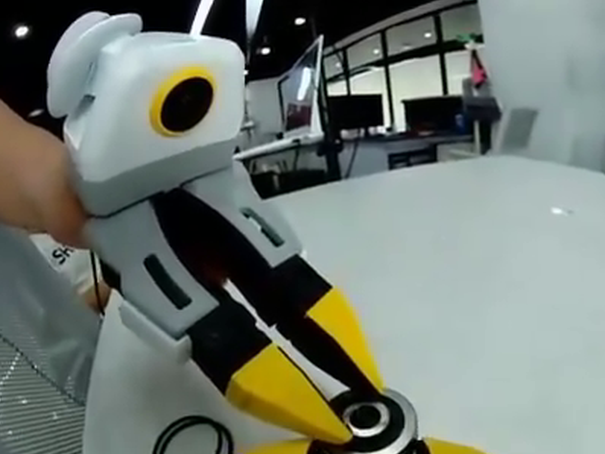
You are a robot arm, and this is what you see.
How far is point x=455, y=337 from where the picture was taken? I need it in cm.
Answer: 17.1 centimeters from the camera.
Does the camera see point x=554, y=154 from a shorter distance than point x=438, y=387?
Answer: no
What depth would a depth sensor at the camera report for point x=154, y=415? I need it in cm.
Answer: 15.3 centimeters from the camera.
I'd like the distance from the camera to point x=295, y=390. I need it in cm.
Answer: Close to 9.9 centimeters.
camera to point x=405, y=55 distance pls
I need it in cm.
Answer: Somewhere near 343.6 centimeters.
